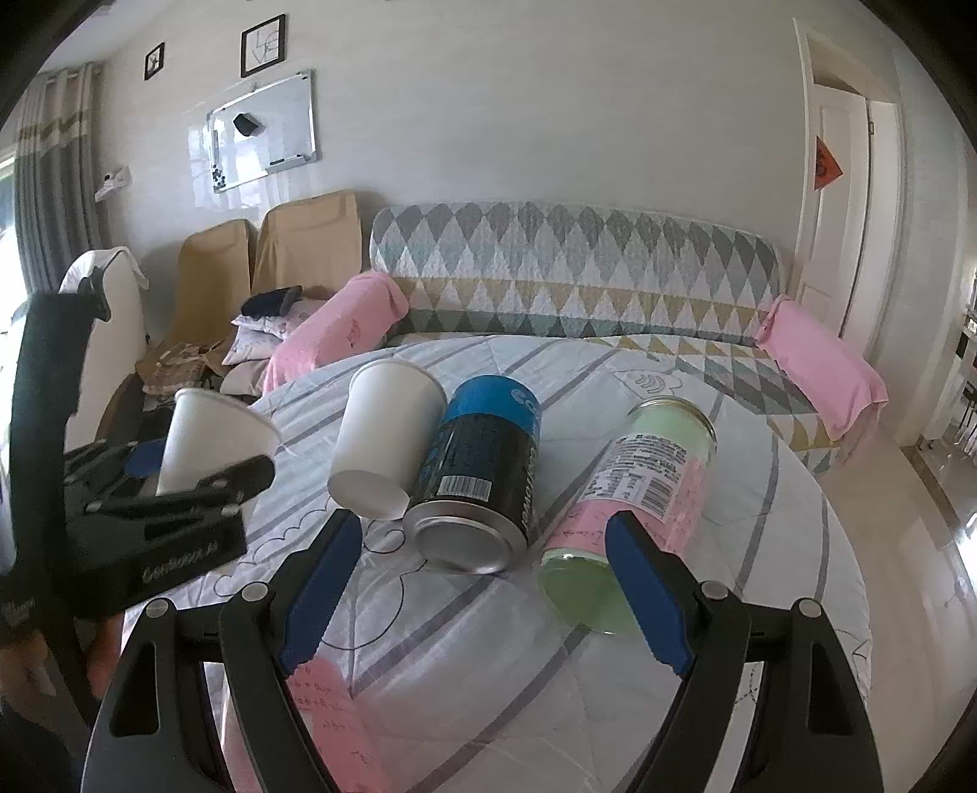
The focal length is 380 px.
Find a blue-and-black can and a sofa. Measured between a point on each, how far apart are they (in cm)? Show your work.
Blue-and-black can: pixel (483, 476), depth ≈ 18.0 cm
Sofa: pixel (574, 275), depth ≈ 117.8 cm
Offset across the image ≈ 59.8 cm
Depth offset = 117.8 - 18.0 = 99.8 cm
Total distance = √(offset across the image² + depth offset²) = √(59.8² + 99.8²) = 116.3 cm
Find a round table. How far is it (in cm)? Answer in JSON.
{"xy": [764, 488], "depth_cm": 22.3}
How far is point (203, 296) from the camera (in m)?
1.364
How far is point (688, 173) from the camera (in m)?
1.062
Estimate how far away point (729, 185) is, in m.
1.051
